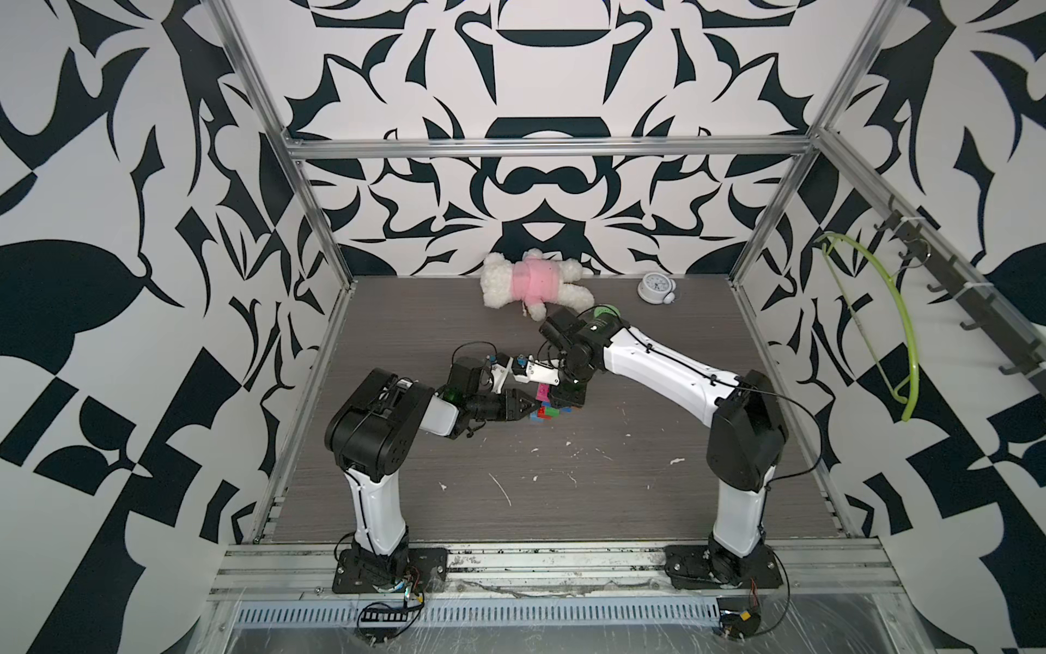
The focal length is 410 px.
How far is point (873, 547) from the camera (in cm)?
79.6
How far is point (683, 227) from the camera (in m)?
1.15
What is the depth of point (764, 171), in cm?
101.9
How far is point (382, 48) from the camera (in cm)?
80.2
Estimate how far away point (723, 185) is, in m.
1.06
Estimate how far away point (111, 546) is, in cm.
57.4
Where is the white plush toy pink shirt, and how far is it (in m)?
(534, 280), 1.098 m
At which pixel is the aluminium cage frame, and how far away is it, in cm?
(845, 594), 73.5 cm
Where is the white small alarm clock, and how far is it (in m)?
(657, 288), 1.160 m
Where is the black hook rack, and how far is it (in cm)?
(959, 290), 60.7 cm
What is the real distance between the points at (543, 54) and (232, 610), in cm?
117.0
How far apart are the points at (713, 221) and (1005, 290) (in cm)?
62.0
